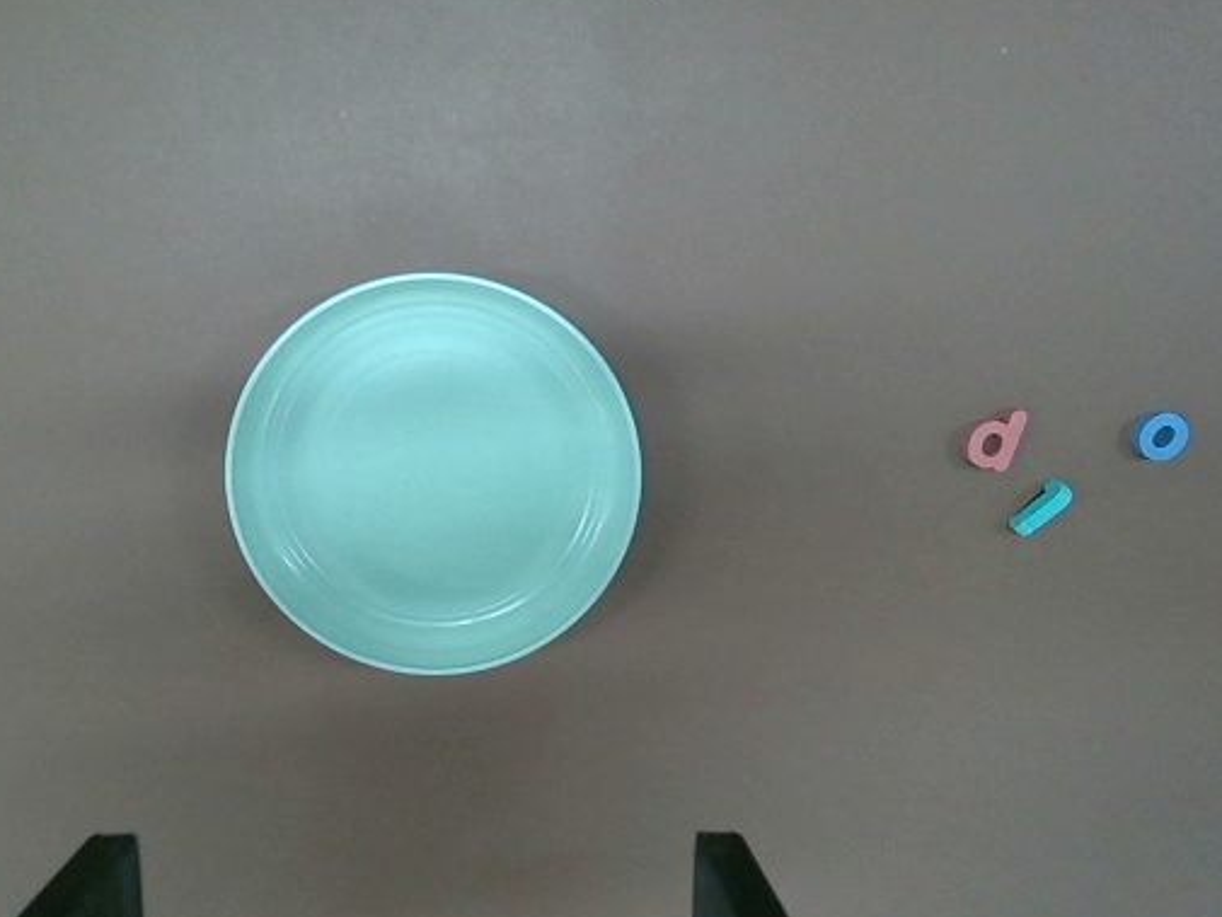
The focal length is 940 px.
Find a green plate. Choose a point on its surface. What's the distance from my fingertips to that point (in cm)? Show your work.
Where the fingertips would meet: pixel (420, 853), depth ≈ 16.4 cm
Green plate: pixel (436, 470), depth ≈ 46.5 cm
Forward = object depth - fingertip depth = 46.5 - 16.4 = 30.1 cm
Right of the fingertips ≈ -1.1 cm
Down from the fingertips ≈ -7.6 cm
Straight-line distance = √(forward² + right² + down²) = √(30.1² + (-1.1)² + (-7.6)²) = 31.1 cm
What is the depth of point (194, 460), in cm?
46.6
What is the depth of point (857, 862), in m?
0.539
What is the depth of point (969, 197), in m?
0.441
